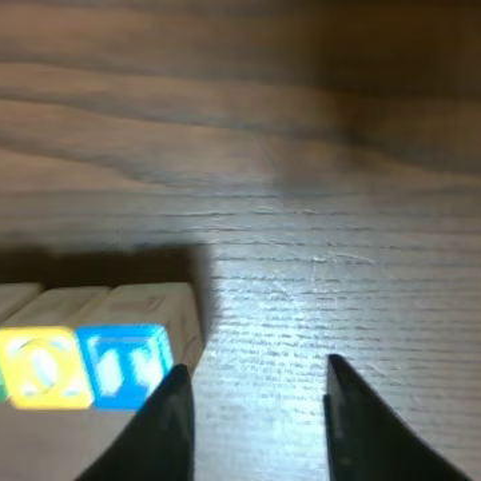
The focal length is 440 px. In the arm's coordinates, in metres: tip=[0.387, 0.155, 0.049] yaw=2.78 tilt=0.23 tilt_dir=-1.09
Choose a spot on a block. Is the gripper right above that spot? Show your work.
Block: at (35, 346)
Spot straight below the gripper: (276, 294)
Gap right in the picture ≈ -0.073 m
Gap up in the picture ≈ -0.011 m
Picture right, in the arm's axes = (cos(yaw), sin(yaw)) = (cos(2.78), sin(2.78)) = (-0.935, 0.354)
Picture up, in the arm's axes = (-sin(yaw), cos(yaw)) = (-0.354, -0.935)
Move = gap right · picture right + gap up · picture up = -0.073 · (-0.935, 0.354) + (-0.011) · (-0.354, -0.935) = (0.072, -0.016) m
Target = tip + move = (0.387, 0.155) + (0.072, -0.016) = (0.459, 0.139) m
Distance to move = √(0.072² + (-0.016)²) = 0.074 m
Lined up (within 0.02 m)? 0.074 ≥ 0.02, so no
